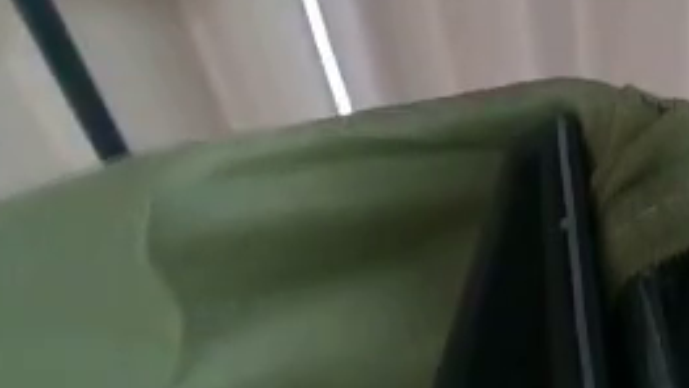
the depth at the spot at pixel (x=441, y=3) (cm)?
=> It's roughly 86.0 centimetres from the lens.
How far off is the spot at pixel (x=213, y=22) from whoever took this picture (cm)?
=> 86.6 centimetres from the camera.
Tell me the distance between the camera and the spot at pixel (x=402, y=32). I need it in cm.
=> The spot at pixel (x=402, y=32) sits about 87.9 centimetres away.
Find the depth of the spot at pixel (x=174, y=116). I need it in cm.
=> 92.9 centimetres, roughly.
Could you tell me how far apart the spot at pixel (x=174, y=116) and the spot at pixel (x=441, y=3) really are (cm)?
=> Approximately 29.6 centimetres.
